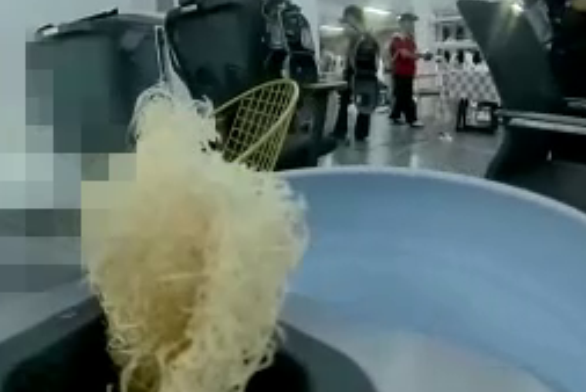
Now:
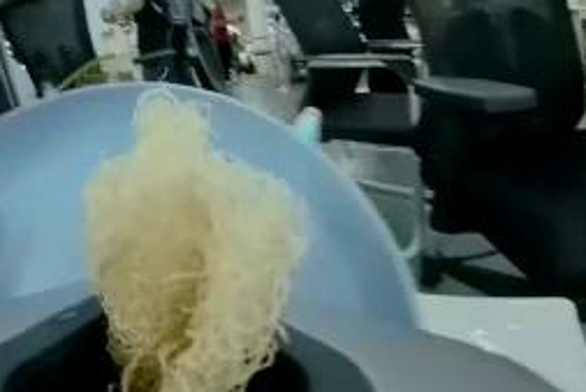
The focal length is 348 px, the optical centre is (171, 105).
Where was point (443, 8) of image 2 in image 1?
out of view
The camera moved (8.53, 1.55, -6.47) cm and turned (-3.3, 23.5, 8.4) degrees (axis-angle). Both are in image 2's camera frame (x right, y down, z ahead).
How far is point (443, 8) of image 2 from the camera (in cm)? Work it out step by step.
Match in image 1: out of view, so can't triangulate
Depth by eye ≈ 62.8 cm
